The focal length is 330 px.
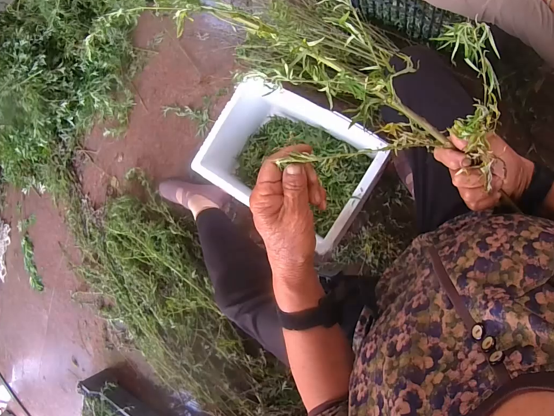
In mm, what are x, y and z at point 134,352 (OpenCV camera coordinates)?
(-543, 540, 1083)

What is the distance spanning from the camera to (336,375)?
331mm

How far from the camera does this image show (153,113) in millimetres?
1135

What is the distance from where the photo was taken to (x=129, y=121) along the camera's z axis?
1.176m

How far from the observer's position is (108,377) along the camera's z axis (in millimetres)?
1083

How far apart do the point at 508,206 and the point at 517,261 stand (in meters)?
0.139

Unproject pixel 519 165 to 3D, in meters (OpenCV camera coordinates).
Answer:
(0.268, -0.054, 0.291)

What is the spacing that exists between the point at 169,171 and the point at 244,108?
1.304 feet

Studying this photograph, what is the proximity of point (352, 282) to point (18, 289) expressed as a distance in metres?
1.787

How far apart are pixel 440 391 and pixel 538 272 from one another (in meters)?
0.116

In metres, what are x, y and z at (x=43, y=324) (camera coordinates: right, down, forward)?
(-1.166, 0.554, 1.267)

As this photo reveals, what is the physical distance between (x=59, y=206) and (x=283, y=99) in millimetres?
1104

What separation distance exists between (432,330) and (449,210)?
29.6 cm

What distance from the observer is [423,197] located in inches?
20.08

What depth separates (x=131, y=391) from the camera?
106.6cm

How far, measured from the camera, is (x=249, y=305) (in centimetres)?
58.2

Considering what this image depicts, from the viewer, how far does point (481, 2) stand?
0.479 meters

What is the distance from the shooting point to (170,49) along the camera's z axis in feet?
3.737
